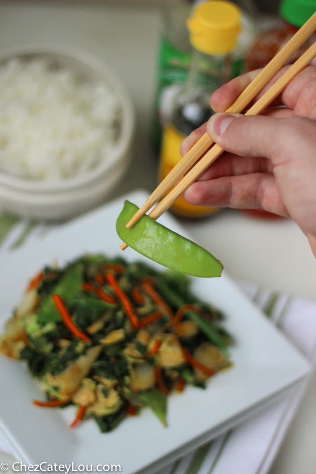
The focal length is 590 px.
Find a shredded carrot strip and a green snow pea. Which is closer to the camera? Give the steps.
Shredded carrot strip: at (123, 298), depth ≈ 46.0 cm
Green snow pea: at (166, 245), depth ≈ 31.6 cm
Depths: 31.6 < 46.0
Answer: green snow pea
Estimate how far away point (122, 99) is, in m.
0.581
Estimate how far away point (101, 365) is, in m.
0.441
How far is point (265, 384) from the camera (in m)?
0.434
